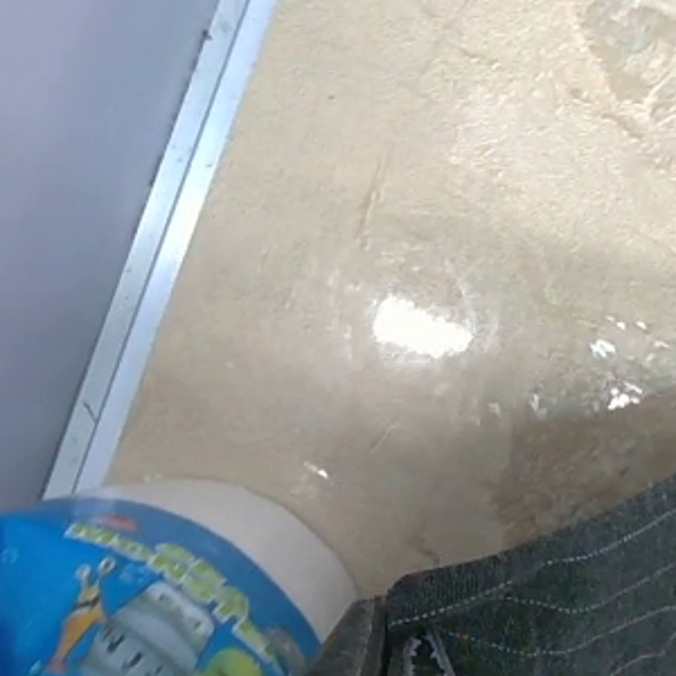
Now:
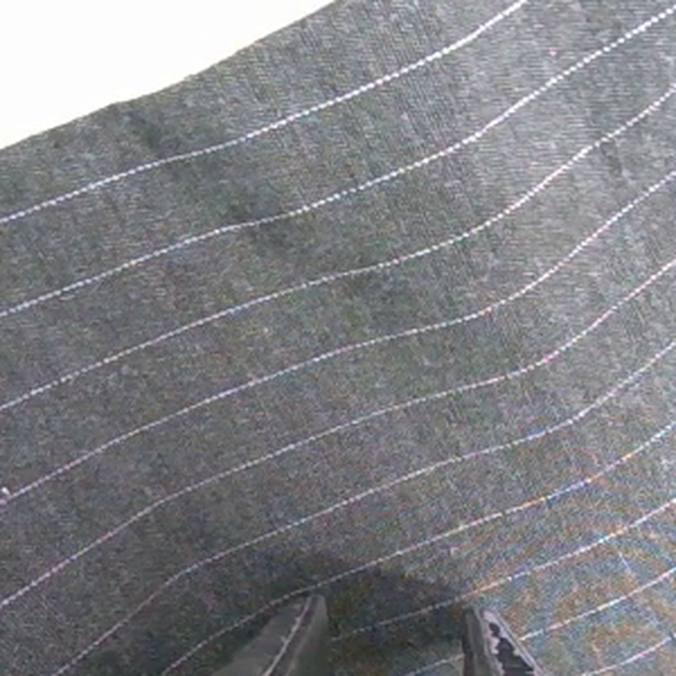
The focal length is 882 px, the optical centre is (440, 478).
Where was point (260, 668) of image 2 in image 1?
on the gripper
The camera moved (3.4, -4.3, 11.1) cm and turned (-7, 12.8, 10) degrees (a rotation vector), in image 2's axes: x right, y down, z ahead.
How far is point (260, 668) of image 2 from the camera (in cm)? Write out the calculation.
In image 1: it moves with the camera, so can't triangulate
Depth ≈ 11.0 cm
